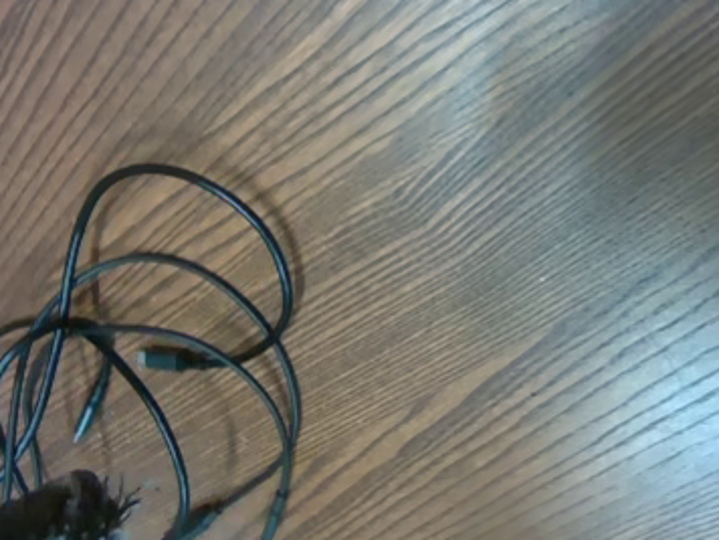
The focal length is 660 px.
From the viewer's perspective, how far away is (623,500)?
12.24 inches

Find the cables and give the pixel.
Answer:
(101, 391)

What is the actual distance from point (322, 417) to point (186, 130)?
0.521 feet

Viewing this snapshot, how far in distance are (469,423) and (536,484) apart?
4.7cm

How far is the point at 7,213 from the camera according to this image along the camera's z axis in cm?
36.9

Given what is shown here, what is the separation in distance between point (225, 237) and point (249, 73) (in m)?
0.081

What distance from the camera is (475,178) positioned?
0.274m

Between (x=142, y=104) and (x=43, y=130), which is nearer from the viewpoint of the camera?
(x=142, y=104)

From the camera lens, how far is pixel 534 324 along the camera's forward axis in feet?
0.954

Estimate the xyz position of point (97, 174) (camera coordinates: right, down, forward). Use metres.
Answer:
(-0.126, -0.047, 0.341)

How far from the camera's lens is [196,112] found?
30.7 cm

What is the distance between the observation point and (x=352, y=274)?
313 millimetres

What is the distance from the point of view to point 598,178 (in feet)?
0.840

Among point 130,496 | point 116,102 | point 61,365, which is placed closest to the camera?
point 116,102

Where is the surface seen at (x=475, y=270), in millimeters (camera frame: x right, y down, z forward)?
(53, 0, 290)

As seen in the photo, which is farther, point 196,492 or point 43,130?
point 196,492

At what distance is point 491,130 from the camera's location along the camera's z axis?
0.264 metres

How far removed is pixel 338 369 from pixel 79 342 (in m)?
0.155
